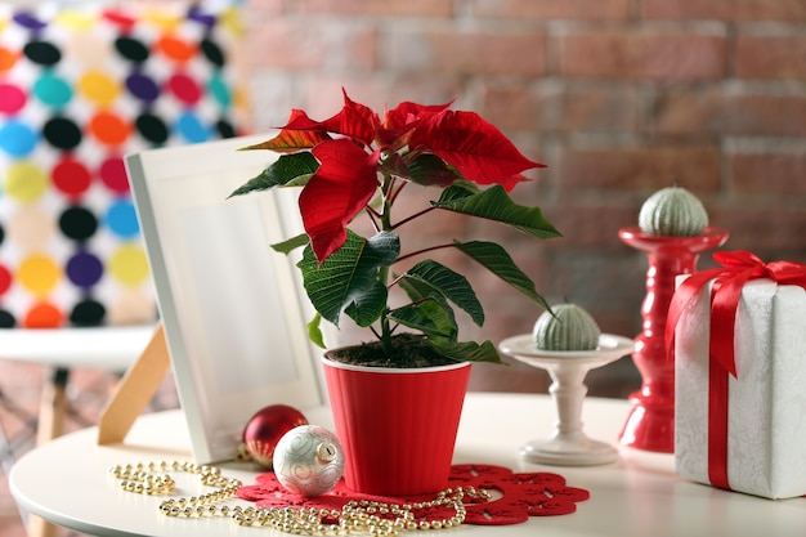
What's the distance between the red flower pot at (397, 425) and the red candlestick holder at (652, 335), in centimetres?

32.6 centimetres

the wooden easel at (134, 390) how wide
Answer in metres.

0.032 metres

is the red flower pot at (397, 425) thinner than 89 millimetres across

Nope

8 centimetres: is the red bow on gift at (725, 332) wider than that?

Yep

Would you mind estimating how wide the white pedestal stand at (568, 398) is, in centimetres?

11.5 centimetres

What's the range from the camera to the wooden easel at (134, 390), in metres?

1.744 metres

